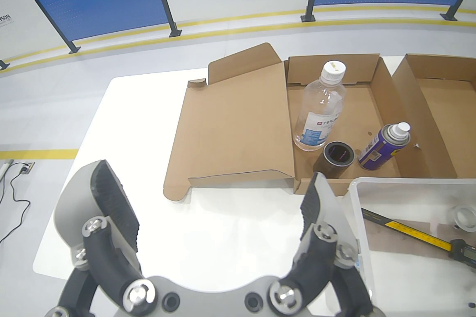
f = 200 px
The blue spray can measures 0.043 m across.
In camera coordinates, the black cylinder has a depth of 0.343 m.
